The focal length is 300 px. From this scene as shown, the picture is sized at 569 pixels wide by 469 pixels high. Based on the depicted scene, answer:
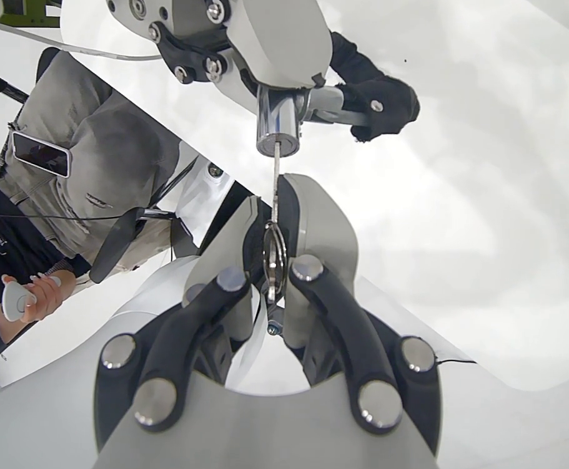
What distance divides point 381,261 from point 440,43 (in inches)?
11.48

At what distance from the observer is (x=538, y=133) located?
0.300 metres

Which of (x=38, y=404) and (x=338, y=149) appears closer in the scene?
(x=38, y=404)

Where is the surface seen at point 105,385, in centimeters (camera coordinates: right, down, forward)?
(-4.0, 3.4, 6.8)

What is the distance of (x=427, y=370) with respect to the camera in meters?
0.072

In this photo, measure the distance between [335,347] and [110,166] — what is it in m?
0.710

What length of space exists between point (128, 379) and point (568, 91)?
41.8 cm

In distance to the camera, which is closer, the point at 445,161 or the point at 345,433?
the point at 345,433

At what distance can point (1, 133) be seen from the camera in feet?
5.272

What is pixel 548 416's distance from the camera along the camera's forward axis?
1324 millimetres

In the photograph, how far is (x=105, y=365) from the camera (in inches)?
2.80

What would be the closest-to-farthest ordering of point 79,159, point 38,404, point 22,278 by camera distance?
1. point 38,404
2. point 79,159
3. point 22,278

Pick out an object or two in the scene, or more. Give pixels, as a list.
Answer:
- key (277, 172)

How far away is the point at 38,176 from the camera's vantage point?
2.248ft

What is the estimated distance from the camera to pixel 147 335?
0.081 metres

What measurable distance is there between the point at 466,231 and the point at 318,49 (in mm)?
349

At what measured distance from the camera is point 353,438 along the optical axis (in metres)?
0.059

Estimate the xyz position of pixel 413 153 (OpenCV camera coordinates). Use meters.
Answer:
(0.157, -0.098, 0.358)
